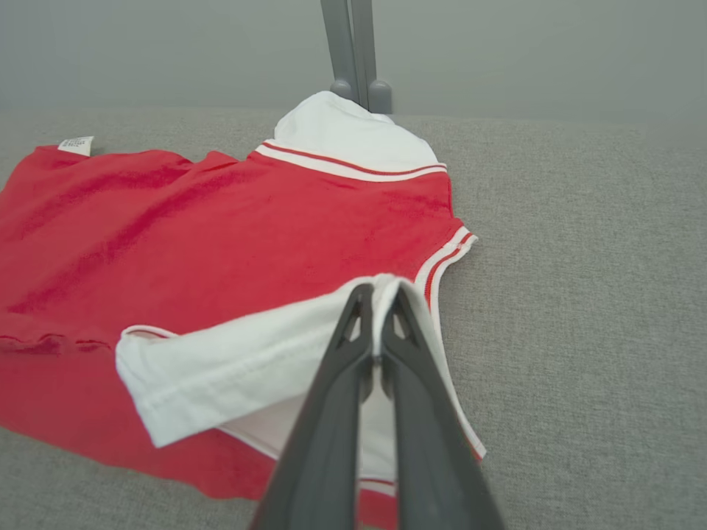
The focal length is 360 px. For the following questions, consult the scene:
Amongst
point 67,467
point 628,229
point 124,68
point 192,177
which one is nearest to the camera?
point 67,467

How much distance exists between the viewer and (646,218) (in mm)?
251

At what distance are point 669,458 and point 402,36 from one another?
1.890ft

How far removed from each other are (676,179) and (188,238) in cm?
37.3

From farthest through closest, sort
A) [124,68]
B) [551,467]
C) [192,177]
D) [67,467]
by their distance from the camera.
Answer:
1. [124,68]
2. [192,177]
3. [67,467]
4. [551,467]

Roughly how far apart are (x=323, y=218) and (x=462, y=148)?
14.8 centimetres

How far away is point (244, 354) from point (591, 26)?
1.963ft

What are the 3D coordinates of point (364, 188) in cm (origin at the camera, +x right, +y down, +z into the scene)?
(0.9, -5.7, 27.2)

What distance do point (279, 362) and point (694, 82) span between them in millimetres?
681

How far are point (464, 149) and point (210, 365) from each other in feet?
0.90

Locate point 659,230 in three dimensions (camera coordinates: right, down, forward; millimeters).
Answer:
(214, -24, 244)

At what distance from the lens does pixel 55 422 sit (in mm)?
211

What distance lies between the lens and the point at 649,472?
0.17 metres

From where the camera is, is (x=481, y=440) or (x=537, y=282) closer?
(x=481, y=440)

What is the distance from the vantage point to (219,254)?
0.25 metres

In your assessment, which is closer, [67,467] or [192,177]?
[67,467]

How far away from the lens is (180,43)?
2.048 ft

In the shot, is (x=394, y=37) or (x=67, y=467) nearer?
(x=67, y=467)

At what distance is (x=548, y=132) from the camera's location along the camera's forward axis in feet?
1.05

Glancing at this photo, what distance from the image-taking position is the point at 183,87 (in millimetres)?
701

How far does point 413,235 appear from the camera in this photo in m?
0.25

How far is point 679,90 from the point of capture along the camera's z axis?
49.0 cm

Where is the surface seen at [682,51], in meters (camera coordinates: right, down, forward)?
(0.438, -0.285, 0.452)
